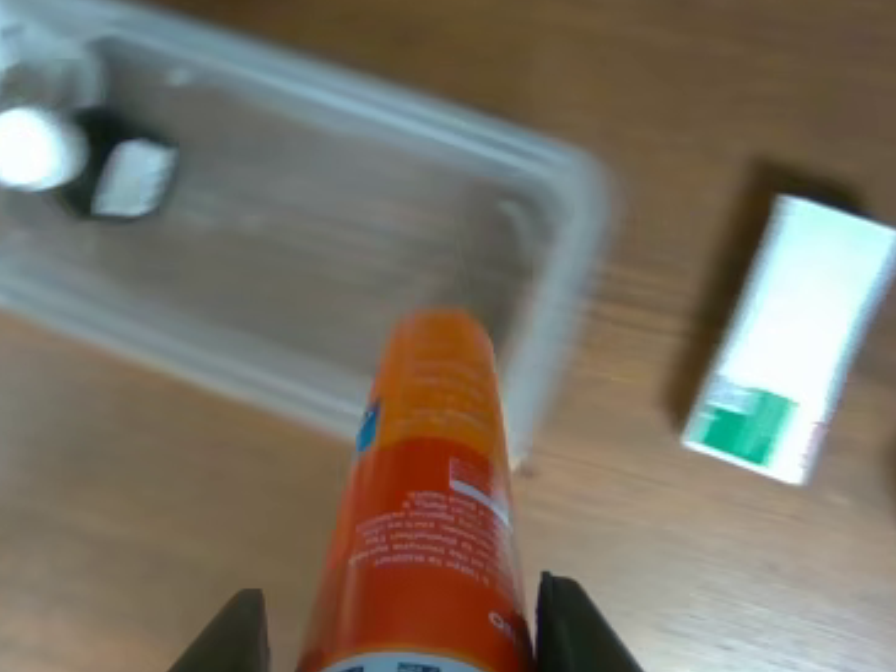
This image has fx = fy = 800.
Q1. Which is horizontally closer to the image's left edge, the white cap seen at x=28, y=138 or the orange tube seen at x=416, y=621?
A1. The white cap

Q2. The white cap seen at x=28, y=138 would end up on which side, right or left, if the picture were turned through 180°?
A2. Right

